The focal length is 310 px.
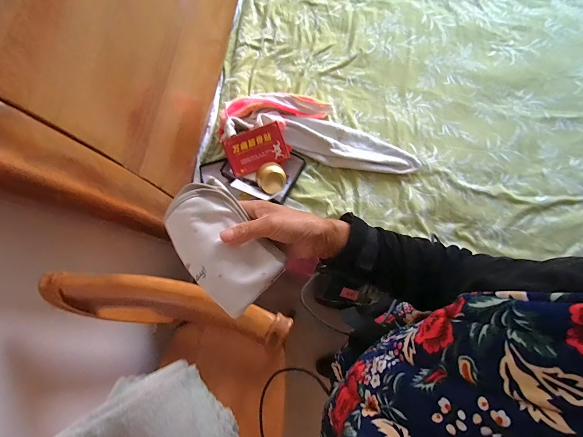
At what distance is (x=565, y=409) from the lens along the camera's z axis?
0.487ft

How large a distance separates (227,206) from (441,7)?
1065 mm

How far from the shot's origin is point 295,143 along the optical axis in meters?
0.876

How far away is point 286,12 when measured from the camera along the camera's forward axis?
100.7cm

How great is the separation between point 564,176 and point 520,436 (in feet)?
3.164

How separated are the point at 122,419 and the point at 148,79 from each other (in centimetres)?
57.7

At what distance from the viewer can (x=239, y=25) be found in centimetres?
99.4

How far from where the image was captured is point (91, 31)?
477mm

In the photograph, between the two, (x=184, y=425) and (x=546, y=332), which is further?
(x=184, y=425)

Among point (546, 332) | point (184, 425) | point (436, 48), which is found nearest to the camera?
point (546, 332)

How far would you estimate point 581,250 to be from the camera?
2.662ft

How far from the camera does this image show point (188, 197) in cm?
35.4

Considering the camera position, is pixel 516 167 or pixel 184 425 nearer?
pixel 184 425

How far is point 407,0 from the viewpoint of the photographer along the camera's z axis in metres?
0.999

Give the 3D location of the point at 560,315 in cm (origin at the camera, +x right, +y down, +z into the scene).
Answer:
(13.9, 5.0, 16.1)

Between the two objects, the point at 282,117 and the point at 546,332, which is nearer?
the point at 546,332

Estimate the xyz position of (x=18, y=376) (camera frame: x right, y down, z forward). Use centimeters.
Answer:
(-50.8, 29.3, 57.6)

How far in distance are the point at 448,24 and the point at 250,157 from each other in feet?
2.470

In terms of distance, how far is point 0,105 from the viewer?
377mm

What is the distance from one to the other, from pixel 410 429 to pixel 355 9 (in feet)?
3.746

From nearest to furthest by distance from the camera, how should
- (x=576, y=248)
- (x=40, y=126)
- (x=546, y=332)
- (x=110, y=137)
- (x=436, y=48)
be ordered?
1. (x=546, y=332)
2. (x=40, y=126)
3. (x=110, y=137)
4. (x=576, y=248)
5. (x=436, y=48)

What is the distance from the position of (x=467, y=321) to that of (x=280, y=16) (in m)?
1.090

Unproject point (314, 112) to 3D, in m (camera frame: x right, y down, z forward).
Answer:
(0.064, -0.301, 0.880)
